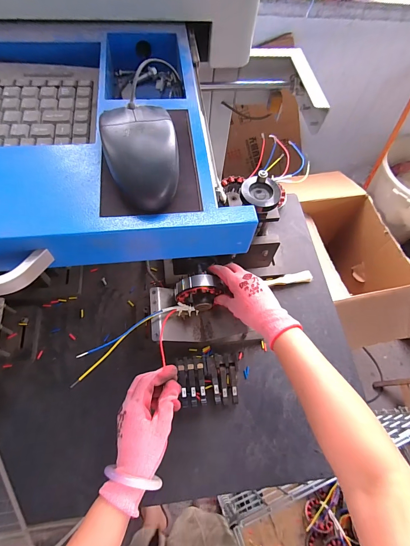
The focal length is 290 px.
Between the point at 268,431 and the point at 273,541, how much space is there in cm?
73.5

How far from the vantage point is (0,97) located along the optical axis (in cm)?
30.5

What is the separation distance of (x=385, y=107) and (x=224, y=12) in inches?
45.12

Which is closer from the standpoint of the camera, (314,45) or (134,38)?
(134,38)

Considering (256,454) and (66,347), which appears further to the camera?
(66,347)

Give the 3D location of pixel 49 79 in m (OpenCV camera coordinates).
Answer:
(-0.171, -0.212, 0.321)

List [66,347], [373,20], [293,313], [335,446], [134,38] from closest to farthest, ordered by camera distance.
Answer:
[335,446]
[134,38]
[66,347]
[293,313]
[373,20]

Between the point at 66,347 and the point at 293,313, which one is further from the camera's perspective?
the point at 293,313

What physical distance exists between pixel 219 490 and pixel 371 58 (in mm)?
1395

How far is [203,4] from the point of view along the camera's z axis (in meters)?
0.35

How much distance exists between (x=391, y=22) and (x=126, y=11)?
1.06m

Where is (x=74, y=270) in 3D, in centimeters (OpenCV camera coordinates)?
(-26.5, -0.3, 58.2)

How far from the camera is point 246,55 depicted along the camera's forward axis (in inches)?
16.12

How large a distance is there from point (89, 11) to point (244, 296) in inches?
15.50

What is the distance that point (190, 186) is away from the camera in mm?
245

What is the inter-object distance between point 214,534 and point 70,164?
0.77m

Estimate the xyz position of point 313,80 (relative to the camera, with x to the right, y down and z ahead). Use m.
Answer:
(0.149, -0.266, 0.413)

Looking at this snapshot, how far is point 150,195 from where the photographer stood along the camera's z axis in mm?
225

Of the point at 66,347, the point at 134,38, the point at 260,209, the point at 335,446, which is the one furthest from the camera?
the point at 66,347

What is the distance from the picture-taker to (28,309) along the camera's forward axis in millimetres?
539

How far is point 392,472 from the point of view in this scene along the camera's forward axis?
0.27 meters

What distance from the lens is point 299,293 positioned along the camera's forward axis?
0.62 meters

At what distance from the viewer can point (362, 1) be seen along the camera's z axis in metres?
0.94
